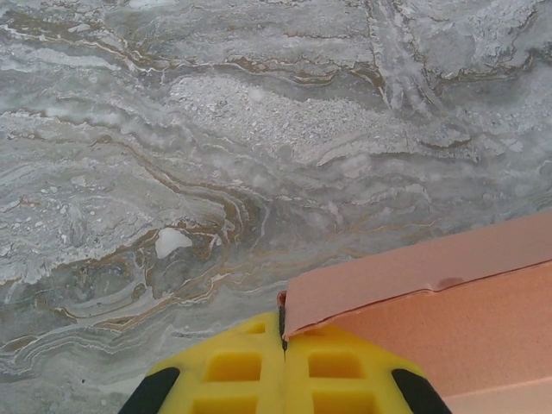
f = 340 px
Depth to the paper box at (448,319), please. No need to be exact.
3 inches
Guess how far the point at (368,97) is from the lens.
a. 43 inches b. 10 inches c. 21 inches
b
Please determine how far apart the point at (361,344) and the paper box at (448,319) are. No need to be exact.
1 inch
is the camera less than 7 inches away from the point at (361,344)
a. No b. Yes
b
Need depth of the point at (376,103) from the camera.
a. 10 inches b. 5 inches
a
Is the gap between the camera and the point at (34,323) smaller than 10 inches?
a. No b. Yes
b
